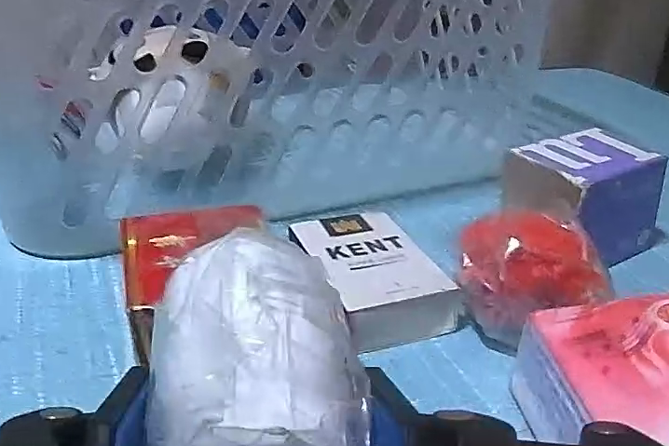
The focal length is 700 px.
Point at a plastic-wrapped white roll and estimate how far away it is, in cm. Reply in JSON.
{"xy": [256, 419], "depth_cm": 11.3}
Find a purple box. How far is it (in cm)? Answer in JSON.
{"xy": [608, 180], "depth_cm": 20.7}
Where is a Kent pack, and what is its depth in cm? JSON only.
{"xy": [396, 293], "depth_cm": 19.4}
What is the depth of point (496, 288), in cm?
18.4
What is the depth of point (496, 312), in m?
0.185
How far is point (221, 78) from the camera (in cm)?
23.7
